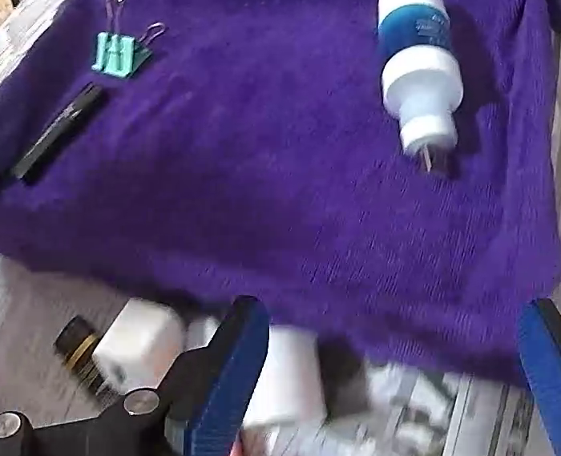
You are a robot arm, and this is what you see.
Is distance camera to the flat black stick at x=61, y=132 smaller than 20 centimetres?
No
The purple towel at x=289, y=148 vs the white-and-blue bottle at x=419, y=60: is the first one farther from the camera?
Yes
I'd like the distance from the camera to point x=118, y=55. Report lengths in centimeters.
30.3 centimetres
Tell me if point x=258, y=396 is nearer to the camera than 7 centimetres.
No
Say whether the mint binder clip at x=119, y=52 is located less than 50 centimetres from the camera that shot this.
Yes
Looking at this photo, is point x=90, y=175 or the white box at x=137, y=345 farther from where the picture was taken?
Point x=90, y=175
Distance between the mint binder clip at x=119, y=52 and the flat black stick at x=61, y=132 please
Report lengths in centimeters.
6.6 centimetres
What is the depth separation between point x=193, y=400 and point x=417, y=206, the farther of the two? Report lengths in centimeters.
11.6 centimetres
